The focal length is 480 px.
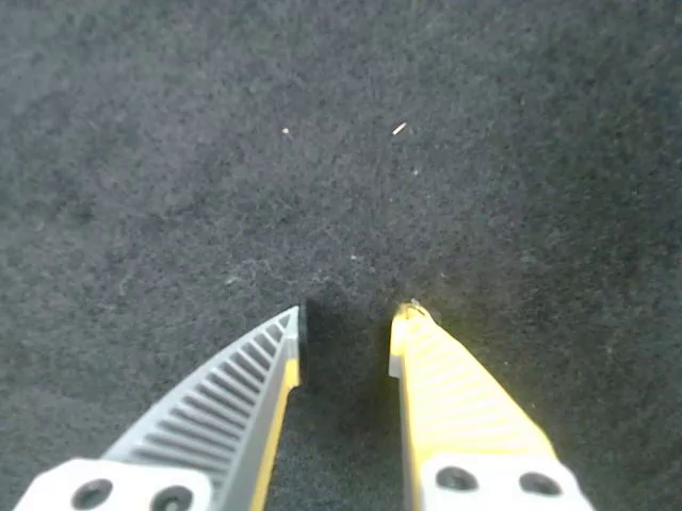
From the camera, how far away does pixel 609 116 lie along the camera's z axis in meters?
0.10

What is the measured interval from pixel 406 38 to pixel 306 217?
41 millimetres

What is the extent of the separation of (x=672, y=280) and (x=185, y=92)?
116mm

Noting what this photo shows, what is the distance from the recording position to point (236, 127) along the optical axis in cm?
10.0

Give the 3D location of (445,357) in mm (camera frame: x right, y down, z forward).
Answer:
(23, 21, 95)

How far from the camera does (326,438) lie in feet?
0.42

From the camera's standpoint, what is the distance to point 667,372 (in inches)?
4.65

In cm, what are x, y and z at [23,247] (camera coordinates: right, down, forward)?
(-7.1, 0.0, 11.4)

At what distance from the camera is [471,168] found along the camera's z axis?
0.10 meters

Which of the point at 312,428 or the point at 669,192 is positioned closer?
the point at 669,192

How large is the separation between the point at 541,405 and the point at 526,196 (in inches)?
2.15

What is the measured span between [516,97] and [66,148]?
0.10 m

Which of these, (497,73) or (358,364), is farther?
(358,364)

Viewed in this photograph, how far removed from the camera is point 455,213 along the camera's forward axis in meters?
0.10

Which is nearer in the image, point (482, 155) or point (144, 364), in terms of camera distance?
point (482, 155)

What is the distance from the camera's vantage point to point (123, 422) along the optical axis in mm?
128

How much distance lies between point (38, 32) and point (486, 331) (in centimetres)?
11.7

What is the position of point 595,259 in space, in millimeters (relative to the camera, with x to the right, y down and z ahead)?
(59, 2, 108)

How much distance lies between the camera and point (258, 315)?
0.11m

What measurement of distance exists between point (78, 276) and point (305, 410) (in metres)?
0.07

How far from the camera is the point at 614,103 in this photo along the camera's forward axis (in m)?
0.10
